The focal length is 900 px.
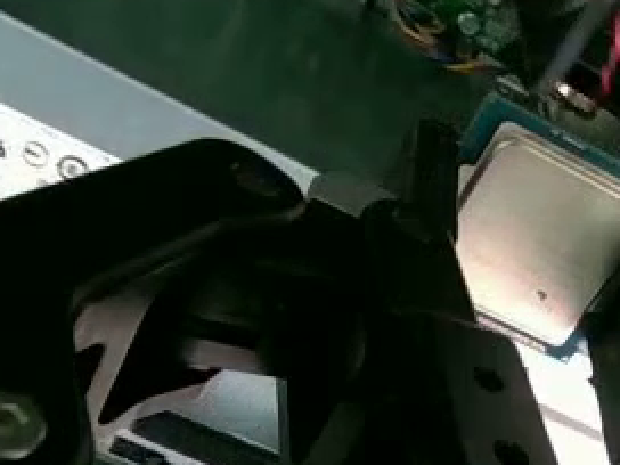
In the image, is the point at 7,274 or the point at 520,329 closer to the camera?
the point at 7,274

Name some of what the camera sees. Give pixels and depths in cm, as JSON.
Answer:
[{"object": "cpu", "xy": [548, 235], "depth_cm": 14.4}]

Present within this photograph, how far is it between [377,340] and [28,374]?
0.035 metres

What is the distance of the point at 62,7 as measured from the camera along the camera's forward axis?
0.212 metres

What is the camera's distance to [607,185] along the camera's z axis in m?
0.140

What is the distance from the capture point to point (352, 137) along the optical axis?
22.7 centimetres

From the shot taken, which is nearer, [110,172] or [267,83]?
[110,172]

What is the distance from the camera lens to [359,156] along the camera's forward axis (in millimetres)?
220

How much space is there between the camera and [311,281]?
0.108 meters

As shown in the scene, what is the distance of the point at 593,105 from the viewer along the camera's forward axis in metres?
0.186

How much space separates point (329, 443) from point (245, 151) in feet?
0.129

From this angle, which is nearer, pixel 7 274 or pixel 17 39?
pixel 7 274

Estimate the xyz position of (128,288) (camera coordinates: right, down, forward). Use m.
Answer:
(-0.017, 0.006, 0.093)

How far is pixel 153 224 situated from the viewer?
99 millimetres

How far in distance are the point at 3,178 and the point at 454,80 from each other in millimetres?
160

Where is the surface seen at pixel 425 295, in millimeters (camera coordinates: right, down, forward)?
(13, 7, 101)

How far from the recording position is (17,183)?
213 millimetres

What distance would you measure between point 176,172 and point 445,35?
23.4 centimetres
